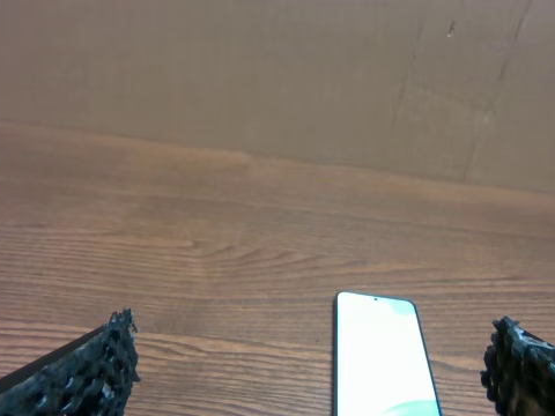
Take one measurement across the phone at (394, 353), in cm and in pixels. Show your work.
True span ≈ 7.7 cm
Opposite edges: (334, 353), (427, 353)
Span in the image = 427 − 334 = 93 px
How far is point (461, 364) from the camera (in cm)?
30.8
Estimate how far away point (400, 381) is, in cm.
27.9
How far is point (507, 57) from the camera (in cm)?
56.0
